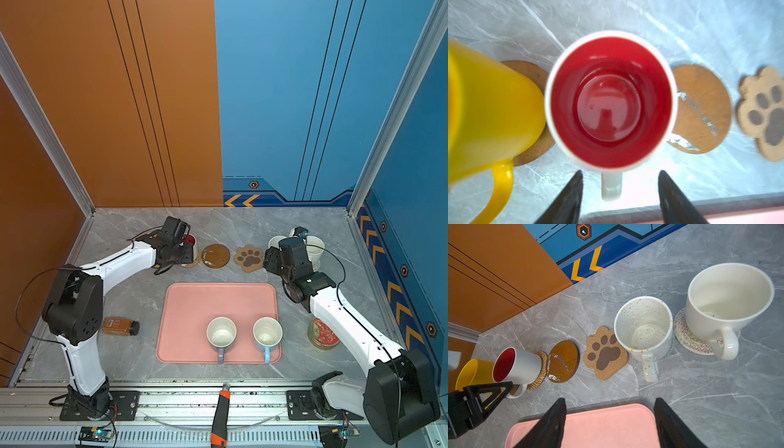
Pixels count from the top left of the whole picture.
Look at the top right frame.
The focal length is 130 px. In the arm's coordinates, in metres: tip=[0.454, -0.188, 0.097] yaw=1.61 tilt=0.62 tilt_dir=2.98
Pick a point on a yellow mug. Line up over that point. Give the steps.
Yellow mug: at (476, 101)
Spot straight below the gripper: (611, 155)
Offset right in the image ≈ -0.071 m
Offset up in the image ≈ 0.047 m
Image right, in the arm's axes = (cos(yaw), sin(yaw)) = (cos(1.61), sin(1.61)) = (-0.039, 0.999)
Image up, in the arm's axes = (-sin(yaw), cos(yaw)) = (-0.999, -0.039)
Move = offset right × image right + offset up × image up = -0.071 × (-0.039, 0.999) + 0.047 × (-0.999, -0.039) = (-0.044, -0.073) m
New position = tip + move = (0.454, -0.188) + (-0.044, -0.073) = (0.410, -0.261) m
Length of the move = √((-0.044)² + (-0.073)²) = 0.085 m
Lined up already (within 0.02 m)? 0.085 ≥ 0.02, so no
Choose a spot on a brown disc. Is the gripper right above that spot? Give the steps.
Brown disc: at (701, 109)
Spot straight below the gripper: (611, 155)
Offset right in the image ≈ 0.116 m
Offset up in the image ≈ 0.053 m
Image right, in the arm's axes = (cos(yaw), sin(yaw)) = (cos(1.61), sin(1.61)) = (-0.039, 0.999)
Image up, in the arm's axes = (-sin(yaw), cos(yaw)) = (-0.999, -0.039)
Move = offset right × image right + offset up × image up = 0.116 × (-0.039, 0.999) + 0.053 × (-0.999, -0.039) = (-0.057, 0.114) m
New position = tip + move = (0.454, -0.188) + (-0.057, 0.114) = (0.397, -0.074) m
Length of the move = √((-0.057)² + 0.114²) = 0.127 m
Lined up (within 0.02 m)? 0.127 ≥ 0.02, so no
